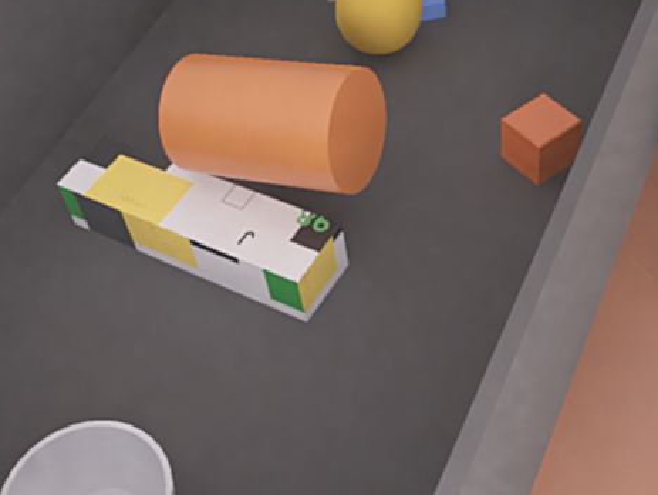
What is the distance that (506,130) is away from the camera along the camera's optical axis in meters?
0.659

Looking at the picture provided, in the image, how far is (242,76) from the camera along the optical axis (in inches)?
23.48

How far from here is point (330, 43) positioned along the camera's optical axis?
780 millimetres

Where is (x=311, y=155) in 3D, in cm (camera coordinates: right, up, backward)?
(-0.9, 5.0, -57.1)

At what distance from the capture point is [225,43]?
796 millimetres

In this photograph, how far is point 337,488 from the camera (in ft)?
1.776

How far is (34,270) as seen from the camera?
2.194 ft

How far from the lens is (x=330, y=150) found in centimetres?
56.7

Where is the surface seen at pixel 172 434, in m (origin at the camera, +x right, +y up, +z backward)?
(-0.087, -0.104, -0.576)

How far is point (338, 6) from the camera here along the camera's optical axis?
73.4cm
